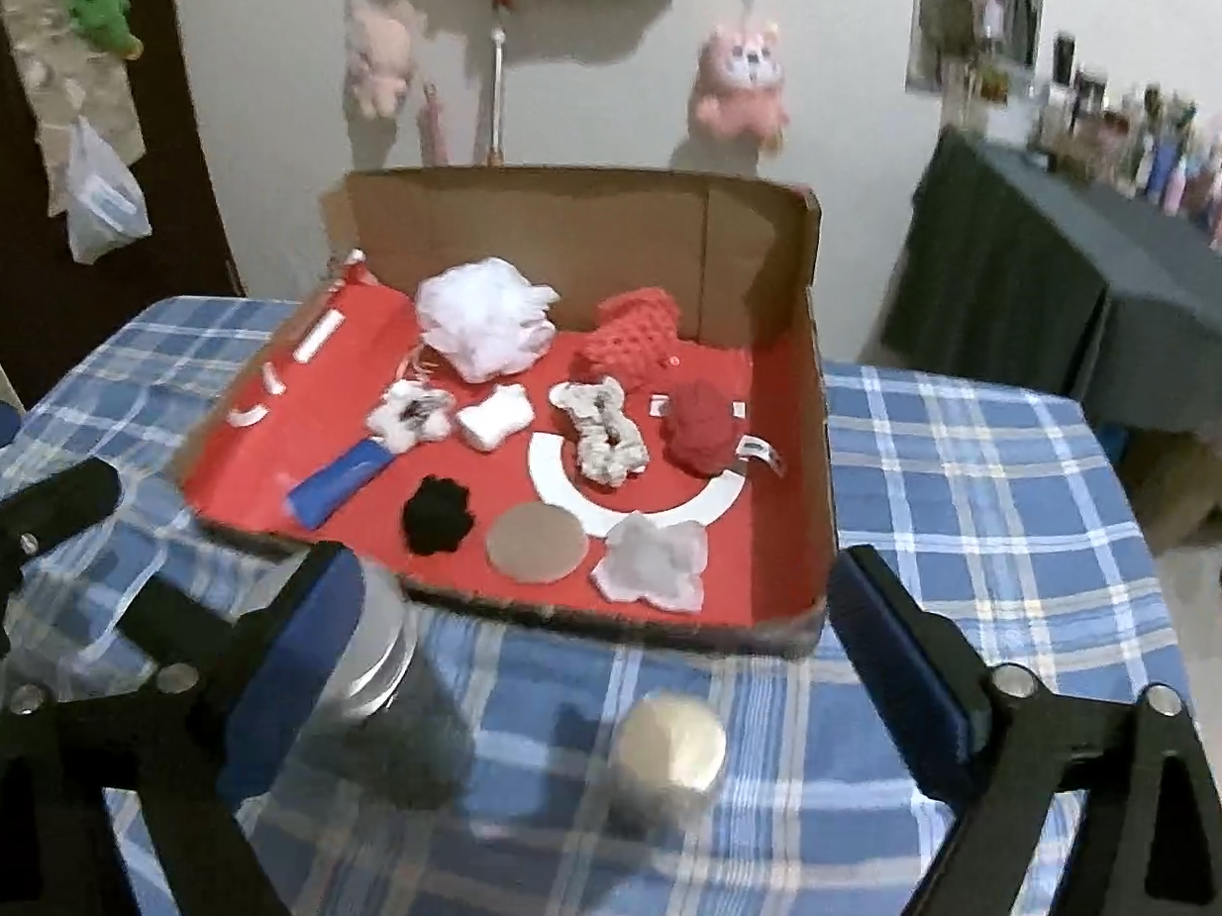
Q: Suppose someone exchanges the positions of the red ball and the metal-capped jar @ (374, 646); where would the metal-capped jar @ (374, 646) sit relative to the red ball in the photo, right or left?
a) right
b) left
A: a
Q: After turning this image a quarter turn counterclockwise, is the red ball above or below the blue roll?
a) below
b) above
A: b
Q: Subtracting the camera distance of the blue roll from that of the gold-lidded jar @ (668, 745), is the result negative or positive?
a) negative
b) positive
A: a
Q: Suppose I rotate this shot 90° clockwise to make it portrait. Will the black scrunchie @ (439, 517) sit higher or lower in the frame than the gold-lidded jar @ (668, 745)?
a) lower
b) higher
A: b
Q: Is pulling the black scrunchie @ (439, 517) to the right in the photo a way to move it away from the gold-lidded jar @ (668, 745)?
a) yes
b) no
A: b
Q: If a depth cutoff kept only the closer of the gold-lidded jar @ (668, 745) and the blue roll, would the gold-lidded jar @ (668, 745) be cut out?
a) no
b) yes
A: a
